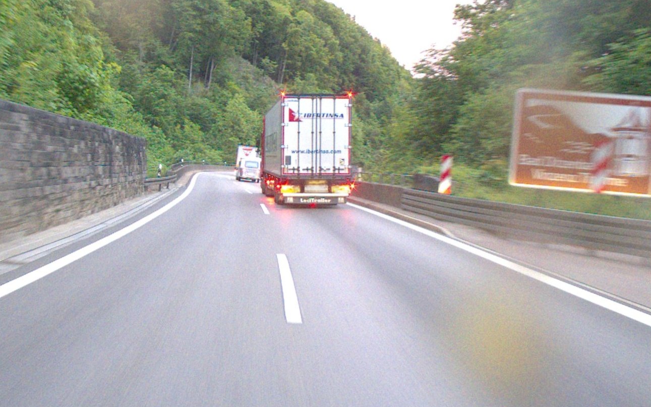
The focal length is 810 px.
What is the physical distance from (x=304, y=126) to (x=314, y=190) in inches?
85.0

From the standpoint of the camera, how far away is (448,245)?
16615 mm

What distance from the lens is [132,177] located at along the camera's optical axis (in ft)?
105

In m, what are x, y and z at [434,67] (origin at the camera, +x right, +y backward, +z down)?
(6.14, -45.72, -7.29)

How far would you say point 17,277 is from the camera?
11.4 m

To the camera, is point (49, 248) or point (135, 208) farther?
point (135, 208)

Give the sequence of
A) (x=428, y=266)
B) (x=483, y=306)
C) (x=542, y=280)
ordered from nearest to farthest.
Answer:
(x=483, y=306)
(x=542, y=280)
(x=428, y=266)

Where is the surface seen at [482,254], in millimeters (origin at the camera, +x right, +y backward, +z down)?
(2844, -14913, 877)

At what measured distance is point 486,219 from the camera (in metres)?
19.6

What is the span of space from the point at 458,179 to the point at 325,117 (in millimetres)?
6249

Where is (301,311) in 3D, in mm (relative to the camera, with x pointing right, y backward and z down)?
(-257, -8898, 1115)

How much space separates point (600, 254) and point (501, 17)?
4038cm

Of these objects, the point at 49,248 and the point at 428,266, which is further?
the point at 49,248

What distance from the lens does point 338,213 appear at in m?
26.6

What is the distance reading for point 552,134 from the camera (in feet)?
68.8

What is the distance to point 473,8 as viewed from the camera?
203 feet

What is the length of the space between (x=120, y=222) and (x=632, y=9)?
3283 centimetres

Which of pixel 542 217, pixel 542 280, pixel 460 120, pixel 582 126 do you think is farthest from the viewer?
pixel 460 120

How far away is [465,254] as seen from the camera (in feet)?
48.9

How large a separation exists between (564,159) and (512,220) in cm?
349

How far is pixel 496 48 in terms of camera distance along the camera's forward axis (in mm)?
53061

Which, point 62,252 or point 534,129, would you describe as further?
point 534,129

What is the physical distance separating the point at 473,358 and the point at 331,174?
71.4 feet
